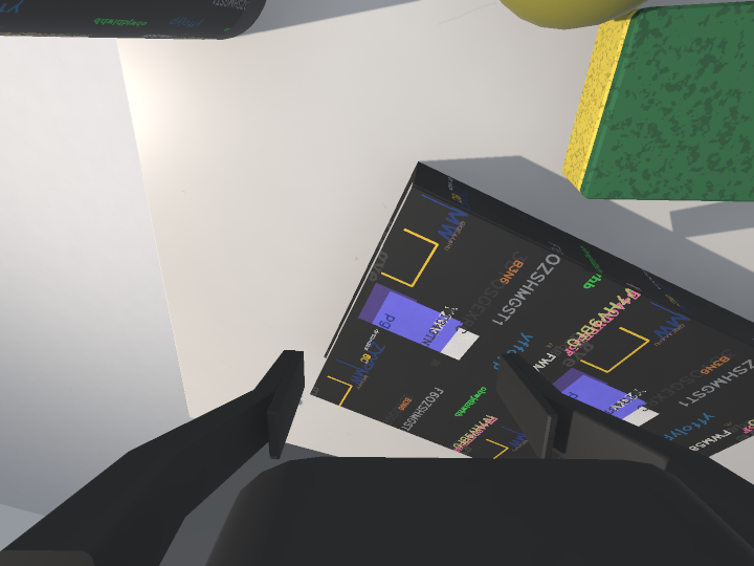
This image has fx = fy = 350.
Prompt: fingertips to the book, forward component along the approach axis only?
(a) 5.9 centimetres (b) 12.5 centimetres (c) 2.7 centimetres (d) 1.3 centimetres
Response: a

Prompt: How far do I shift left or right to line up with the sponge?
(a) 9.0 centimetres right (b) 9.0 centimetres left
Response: a

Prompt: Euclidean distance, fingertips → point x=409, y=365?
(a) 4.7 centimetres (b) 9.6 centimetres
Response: b

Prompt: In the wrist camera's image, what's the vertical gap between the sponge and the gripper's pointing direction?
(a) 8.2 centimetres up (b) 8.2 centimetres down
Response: a

